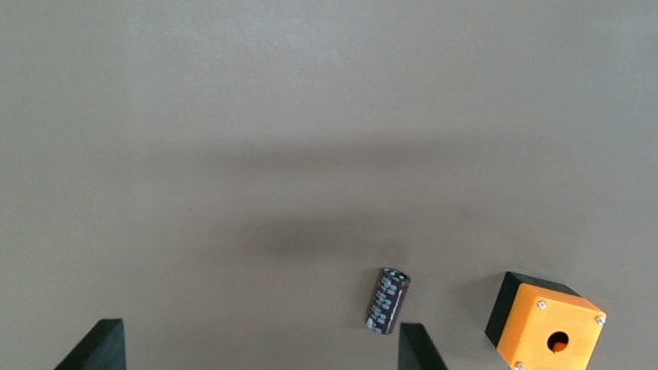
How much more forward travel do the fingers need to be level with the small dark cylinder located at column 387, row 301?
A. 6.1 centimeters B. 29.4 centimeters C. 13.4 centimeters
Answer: B
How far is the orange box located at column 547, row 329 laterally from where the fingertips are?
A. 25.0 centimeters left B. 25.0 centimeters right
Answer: B
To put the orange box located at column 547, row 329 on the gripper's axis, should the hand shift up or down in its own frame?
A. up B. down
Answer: B
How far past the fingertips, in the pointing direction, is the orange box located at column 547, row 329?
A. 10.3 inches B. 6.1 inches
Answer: A
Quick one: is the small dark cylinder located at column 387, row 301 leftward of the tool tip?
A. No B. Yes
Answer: A
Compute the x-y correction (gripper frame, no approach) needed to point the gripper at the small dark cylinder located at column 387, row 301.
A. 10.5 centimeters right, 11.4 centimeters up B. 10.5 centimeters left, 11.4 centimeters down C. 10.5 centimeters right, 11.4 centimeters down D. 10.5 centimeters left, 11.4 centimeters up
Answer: C
